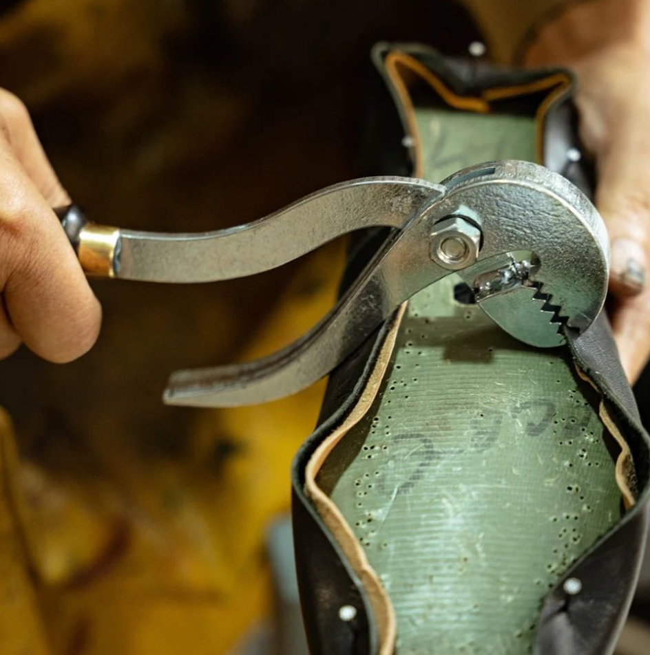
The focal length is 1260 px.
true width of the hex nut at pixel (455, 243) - 13 millimetres
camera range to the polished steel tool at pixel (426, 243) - 328 millimetres
